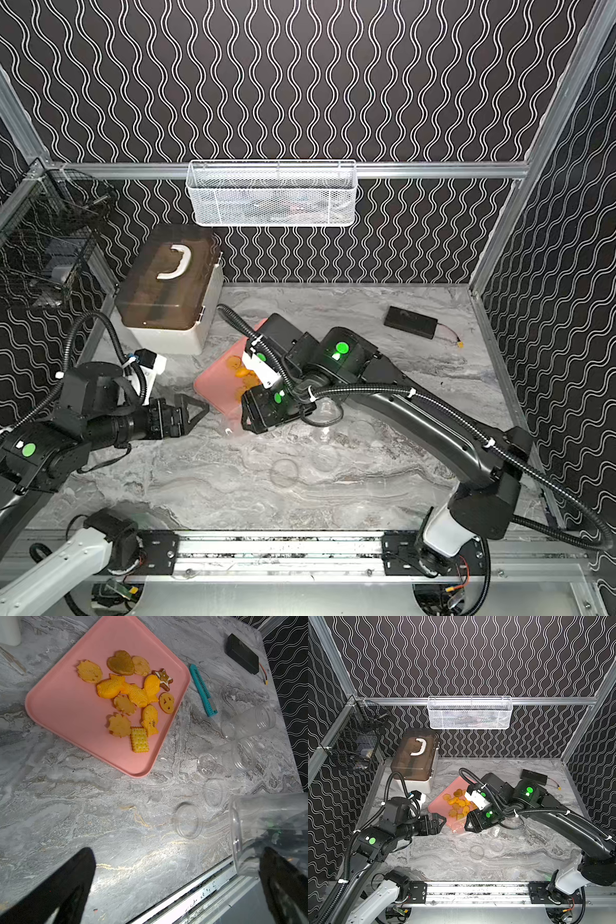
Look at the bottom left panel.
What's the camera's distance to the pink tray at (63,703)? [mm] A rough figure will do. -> About 307 millimetres
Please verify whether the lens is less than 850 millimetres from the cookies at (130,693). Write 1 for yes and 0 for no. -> 1
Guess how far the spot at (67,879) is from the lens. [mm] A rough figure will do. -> About 83 millimetres
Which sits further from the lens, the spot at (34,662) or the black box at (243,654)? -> The black box at (243,654)
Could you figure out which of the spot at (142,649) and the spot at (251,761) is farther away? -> The spot at (251,761)
